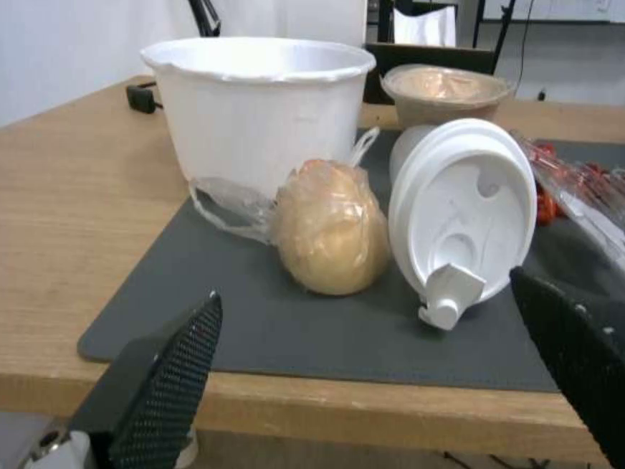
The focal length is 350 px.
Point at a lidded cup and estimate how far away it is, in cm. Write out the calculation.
Pixel: (460, 214)
Edges: (388, 224), (535, 224)
Span in the image = 535 - 388 = 147 px
Physical span: about 8.6 cm
Depth = focal length * physical span / span in the image = 350 * 8.6 / 147 = 20.5 cm
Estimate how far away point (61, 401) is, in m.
0.198
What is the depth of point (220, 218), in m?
0.307
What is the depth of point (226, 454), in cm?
105.2
